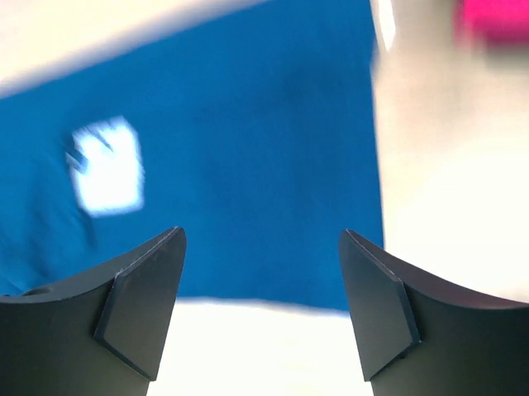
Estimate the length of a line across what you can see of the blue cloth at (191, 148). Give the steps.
Actual span ≈ 29.6 cm
Edges: (191, 29), (191, 296)
Span in pixels = 296 − 29 = 267 px
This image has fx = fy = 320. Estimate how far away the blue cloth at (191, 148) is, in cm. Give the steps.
Depth = focal length × actual span / span in pixels = 320 × 29.6 / 267 = 35.5 cm
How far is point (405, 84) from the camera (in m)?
0.283
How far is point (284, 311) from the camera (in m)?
0.337
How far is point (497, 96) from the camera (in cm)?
26.2
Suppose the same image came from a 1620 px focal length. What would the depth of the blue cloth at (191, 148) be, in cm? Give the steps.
Depth = focal length × actual span / span in pixels = 1620 × 29.6 / 267 = 179.6 cm
